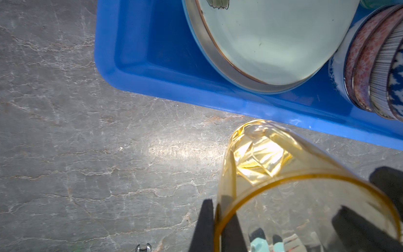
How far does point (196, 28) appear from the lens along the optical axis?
0.480ft

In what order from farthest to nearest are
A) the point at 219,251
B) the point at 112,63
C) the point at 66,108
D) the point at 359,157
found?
1. the point at 359,157
2. the point at 66,108
3. the point at 112,63
4. the point at 219,251

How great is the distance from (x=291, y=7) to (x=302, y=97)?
0.122 meters

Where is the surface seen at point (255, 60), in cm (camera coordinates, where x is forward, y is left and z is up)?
(17.0, -5.9, 6.6)

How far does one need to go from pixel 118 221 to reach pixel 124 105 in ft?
0.569

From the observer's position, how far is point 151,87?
4.61 inches

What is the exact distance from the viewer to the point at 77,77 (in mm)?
197

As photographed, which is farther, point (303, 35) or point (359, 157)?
point (359, 157)

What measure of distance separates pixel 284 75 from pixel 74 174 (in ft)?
0.955

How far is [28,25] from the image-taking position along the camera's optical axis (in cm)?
17.5

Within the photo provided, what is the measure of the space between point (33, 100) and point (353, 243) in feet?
0.984

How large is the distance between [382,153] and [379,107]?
25.7 centimetres

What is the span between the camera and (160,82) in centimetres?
11.7

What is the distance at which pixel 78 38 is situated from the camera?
0.604 feet

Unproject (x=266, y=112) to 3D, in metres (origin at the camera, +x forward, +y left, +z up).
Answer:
(0.136, -0.056, 0.011)

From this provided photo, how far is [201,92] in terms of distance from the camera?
12.3cm

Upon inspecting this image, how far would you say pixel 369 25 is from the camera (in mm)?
154

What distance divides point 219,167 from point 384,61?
0.731 feet

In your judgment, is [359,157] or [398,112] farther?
[359,157]

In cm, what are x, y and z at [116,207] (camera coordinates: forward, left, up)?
(26.1, 12.5, -11.1)

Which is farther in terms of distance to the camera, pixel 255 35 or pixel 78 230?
pixel 78 230

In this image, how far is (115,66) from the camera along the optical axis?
0.110 meters

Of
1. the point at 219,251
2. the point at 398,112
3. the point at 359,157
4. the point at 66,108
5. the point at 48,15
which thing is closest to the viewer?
the point at 219,251
